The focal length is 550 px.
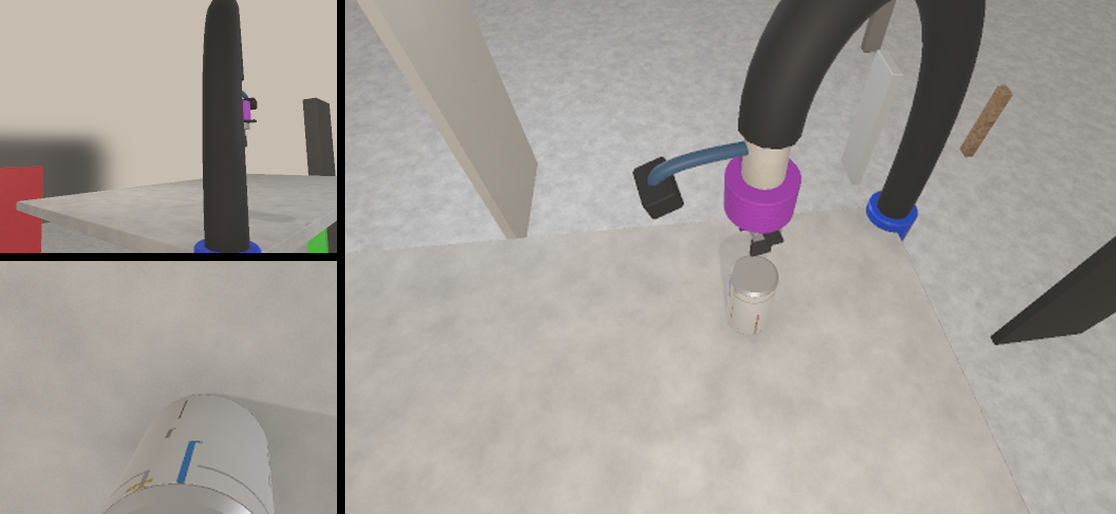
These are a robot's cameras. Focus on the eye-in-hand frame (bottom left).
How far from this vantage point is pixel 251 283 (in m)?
0.27

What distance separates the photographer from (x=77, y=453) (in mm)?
305

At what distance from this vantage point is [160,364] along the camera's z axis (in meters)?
0.29

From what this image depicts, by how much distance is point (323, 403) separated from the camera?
0.28 m

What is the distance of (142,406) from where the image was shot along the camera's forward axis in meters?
0.29
